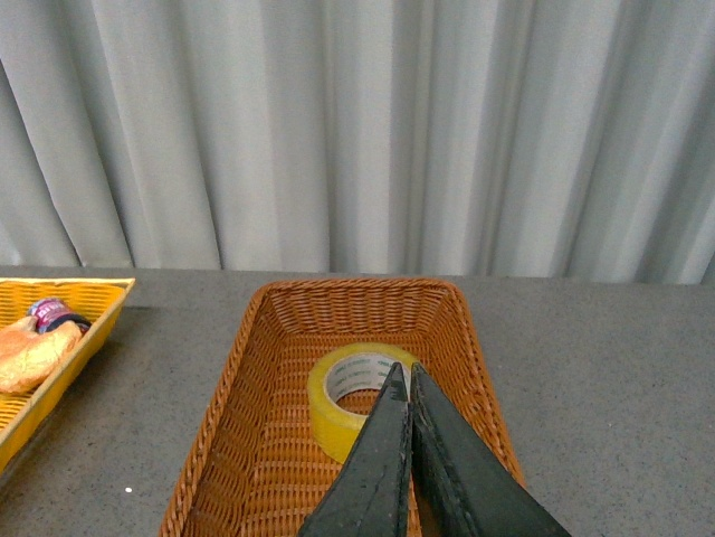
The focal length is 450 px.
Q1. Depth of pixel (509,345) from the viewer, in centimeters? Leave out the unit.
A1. 54.5

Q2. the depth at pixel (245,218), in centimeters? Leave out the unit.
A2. 66.6

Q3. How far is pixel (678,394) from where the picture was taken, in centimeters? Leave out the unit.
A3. 47.2

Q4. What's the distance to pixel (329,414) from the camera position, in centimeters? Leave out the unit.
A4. 36.6

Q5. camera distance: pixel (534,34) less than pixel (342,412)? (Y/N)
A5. N.

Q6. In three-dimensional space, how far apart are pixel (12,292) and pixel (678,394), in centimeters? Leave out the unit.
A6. 79.9

